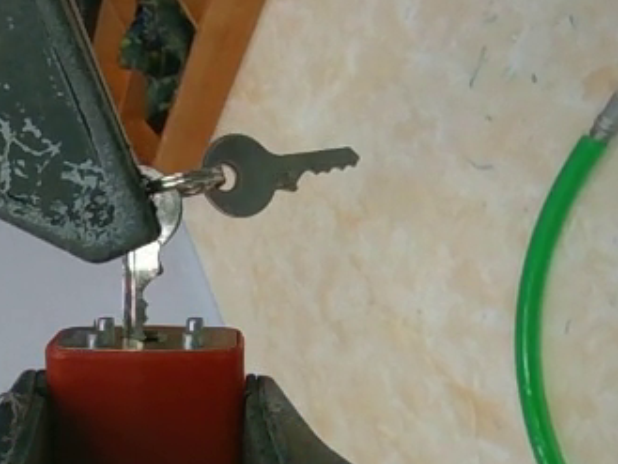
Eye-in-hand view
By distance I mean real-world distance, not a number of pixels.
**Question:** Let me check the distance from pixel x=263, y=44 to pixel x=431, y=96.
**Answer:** It's about 186 mm.

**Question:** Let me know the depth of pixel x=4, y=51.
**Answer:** It's 124 mm away.

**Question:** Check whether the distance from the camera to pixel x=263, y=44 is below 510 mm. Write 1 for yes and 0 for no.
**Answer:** 0

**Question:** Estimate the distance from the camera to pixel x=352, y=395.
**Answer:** Its depth is about 622 mm.

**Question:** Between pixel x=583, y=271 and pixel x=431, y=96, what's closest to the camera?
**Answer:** Pixel x=583, y=271 is closest.

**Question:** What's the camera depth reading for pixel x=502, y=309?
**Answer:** Around 498 mm.

